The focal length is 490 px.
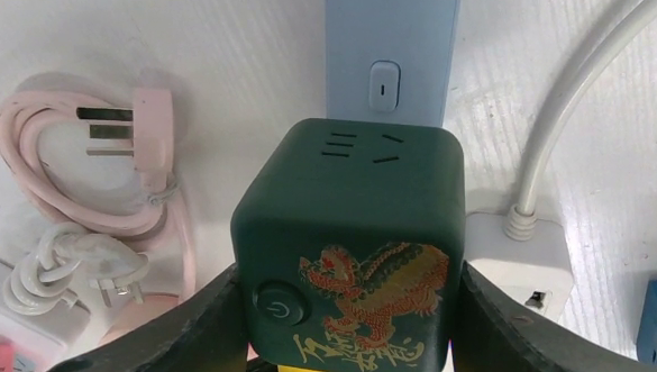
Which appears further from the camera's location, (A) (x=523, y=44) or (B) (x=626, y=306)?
(B) (x=626, y=306)

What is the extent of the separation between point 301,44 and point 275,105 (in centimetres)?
3.1

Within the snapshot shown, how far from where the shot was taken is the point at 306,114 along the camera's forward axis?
216 millimetres

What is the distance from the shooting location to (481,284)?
11.6 centimetres

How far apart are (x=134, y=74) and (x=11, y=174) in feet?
0.380

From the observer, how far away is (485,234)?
214 mm

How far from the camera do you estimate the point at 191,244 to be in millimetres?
271

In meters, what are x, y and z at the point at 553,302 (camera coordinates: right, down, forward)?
(0.100, 0.052, 0.208)

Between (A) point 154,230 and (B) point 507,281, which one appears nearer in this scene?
(B) point 507,281

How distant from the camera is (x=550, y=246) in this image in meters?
0.206

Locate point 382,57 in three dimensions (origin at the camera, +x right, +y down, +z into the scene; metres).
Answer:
(0.018, -0.043, 0.165)

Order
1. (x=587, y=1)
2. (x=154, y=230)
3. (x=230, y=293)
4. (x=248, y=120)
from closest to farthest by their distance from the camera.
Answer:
(x=230, y=293)
(x=587, y=1)
(x=248, y=120)
(x=154, y=230)

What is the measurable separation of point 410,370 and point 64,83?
0.207m

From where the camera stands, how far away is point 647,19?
162 millimetres

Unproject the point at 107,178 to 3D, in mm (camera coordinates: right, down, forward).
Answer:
(-119, -4, 266)

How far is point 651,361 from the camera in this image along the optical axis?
22.6 cm

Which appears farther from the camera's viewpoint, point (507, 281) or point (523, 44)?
point (507, 281)

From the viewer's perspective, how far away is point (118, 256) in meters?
0.265

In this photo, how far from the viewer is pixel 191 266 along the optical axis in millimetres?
280

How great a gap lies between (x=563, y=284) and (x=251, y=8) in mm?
173

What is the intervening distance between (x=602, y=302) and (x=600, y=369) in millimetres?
207

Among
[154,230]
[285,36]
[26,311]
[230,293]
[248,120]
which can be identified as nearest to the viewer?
[230,293]

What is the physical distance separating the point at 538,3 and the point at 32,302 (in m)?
0.315
